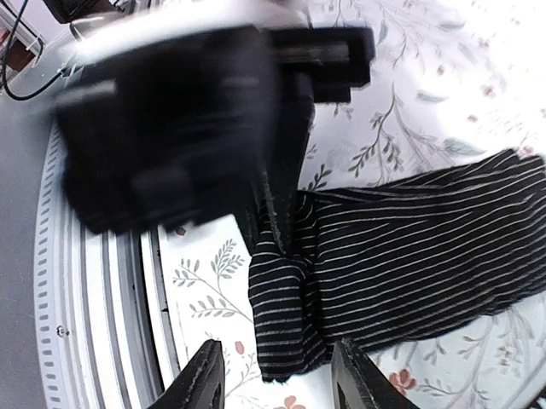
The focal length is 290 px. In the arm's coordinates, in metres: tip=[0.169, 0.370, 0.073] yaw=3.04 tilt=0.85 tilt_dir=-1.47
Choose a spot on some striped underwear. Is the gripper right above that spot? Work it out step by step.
Striped underwear: at (403, 260)
Spot straight below the gripper: (296, 341)
Error right in the image ≈ 0.057 m
Error up in the image ≈ 0.038 m
Image right, in the arm's axes = (cos(yaw), sin(yaw)) = (cos(3.04), sin(3.04)) = (-0.995, 0.101)
Image up, in the arm's axes = (-sin(yaw), cos(yaw)) = (-0.101, -0.995)
Move = error right × image right + error up × image up = 0.057 × (-0.995, 0.101) + 0.038 × (-0.101, -0.995) = (-0.061, -0.032) m
Target = tip + move = (0.169, 0.370) + (-0.061, -0.032) = (0.108, 0.338) m
Distance to move = √((-0.061)² + (-0.032)²) = 0.069 m
Lined up (within 0.02 m)? 0.069 ≥ 0.02, so no
